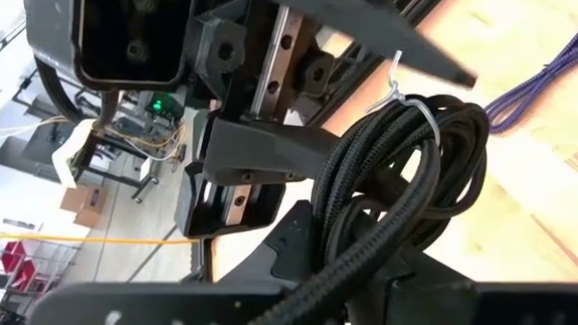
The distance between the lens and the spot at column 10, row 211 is 465.6 cm.
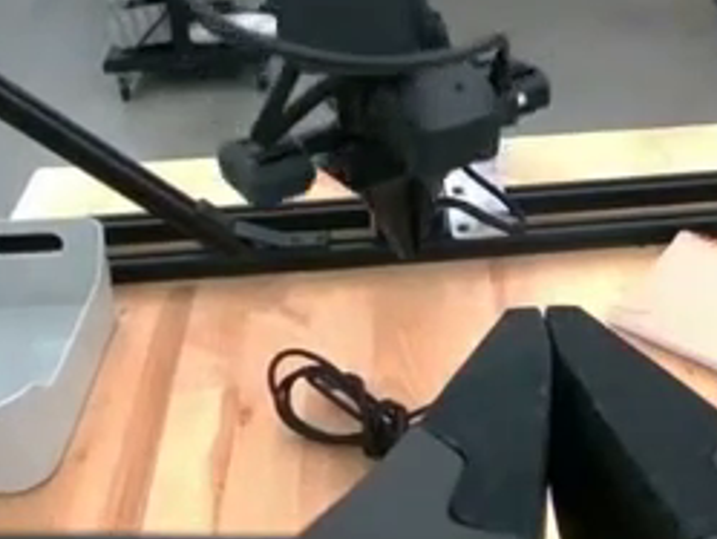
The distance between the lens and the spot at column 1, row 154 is 240.5 cm.
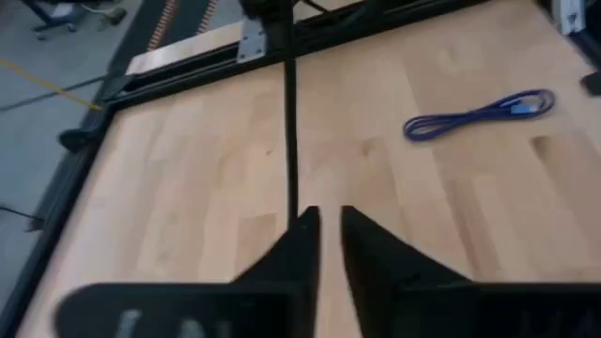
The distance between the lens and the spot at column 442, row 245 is 28.3 cm.
